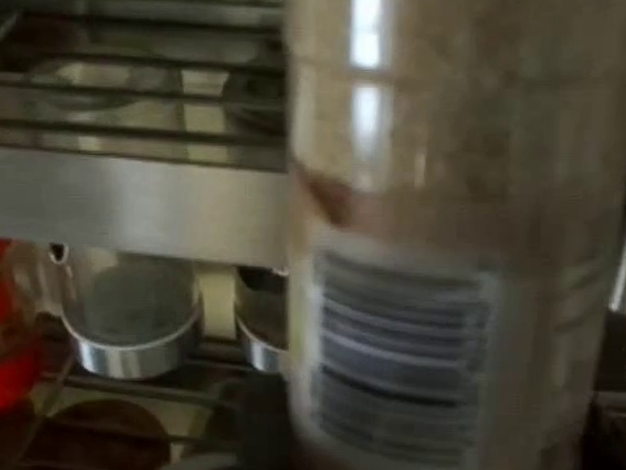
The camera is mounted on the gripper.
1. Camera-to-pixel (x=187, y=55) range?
It's about 26.0 cm away.
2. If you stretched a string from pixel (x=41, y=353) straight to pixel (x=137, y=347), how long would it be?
Somewhere around 5.1 cm.
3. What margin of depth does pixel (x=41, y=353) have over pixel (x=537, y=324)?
About 19.3 cm.
